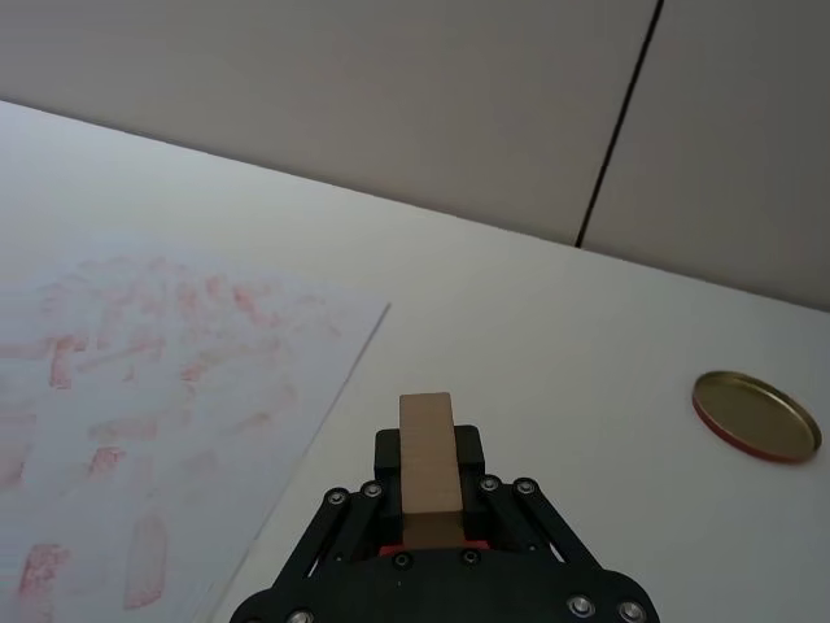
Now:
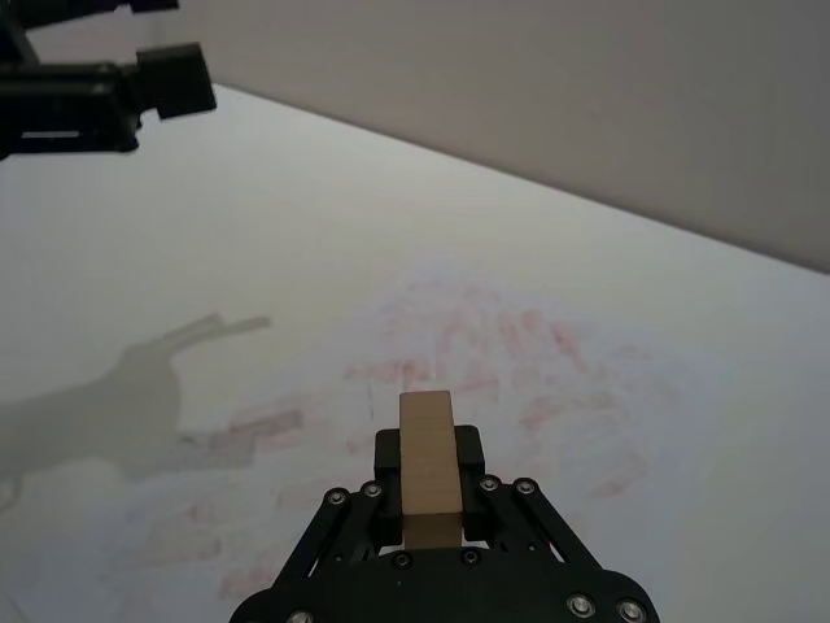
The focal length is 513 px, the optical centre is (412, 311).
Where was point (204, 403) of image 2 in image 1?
out of view
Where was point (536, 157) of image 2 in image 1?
[245, 138]
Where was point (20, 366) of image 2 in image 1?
out of view
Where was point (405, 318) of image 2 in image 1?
[71, 295]
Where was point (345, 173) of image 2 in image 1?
[32, 159]
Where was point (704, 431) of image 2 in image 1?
[358, 358]
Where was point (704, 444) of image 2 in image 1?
[356, 369]
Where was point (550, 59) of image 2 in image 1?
[237, 40]
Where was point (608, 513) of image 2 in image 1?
[252, 440]
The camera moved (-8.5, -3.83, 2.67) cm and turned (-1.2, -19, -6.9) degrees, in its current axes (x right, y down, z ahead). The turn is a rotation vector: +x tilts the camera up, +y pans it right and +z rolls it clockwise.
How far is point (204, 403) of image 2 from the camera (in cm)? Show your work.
Match in image 1: out of view, so can't triangulate
Depth ≈ 26.3 cm
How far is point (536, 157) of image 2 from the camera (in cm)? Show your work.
Match in image 1: (245, 138)
Lens distortion: small
With the camera's turn undone = (245, 138) rotated by (1.2, 19, 6.9) degrees = (441, 126)
Parallax in x = 441 - 536 = -95 px
Pixels from centre = 441 - 412 = 29 px
Depth = (focal length · move right - pixels from centre · move ahead) / parallax = (513 · (-8.5) - 29 · 2.67) / (-95) = (-4360.5 - 77.43) / (-95) = -4437.93 / (-95) = 46.7 cm
